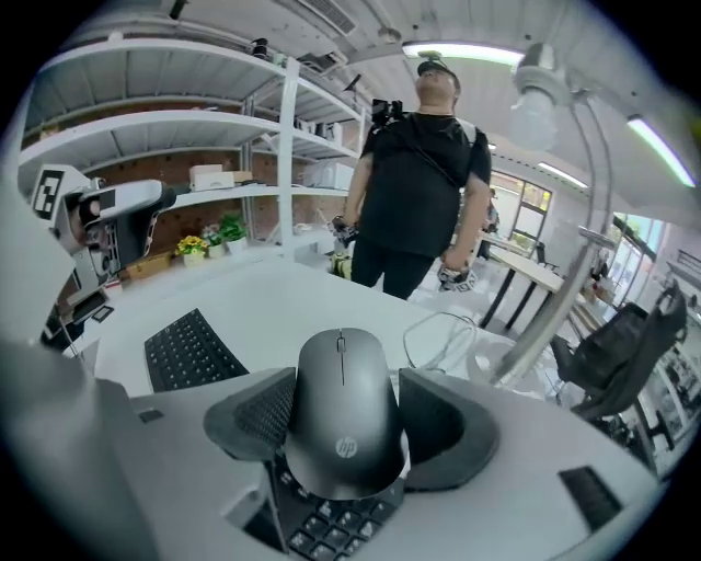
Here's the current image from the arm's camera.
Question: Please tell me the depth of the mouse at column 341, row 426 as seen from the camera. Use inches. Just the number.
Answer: 3.1

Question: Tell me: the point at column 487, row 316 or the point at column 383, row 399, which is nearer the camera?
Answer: point at column 383, row 399

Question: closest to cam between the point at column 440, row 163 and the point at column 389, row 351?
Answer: point at column 389, row 351

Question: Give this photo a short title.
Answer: Gripper view of a workshop table

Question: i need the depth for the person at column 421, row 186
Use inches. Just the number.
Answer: 22.3

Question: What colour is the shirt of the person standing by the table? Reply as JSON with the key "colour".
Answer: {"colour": "black"}

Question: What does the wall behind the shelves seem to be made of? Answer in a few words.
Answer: Reddish-brown brick

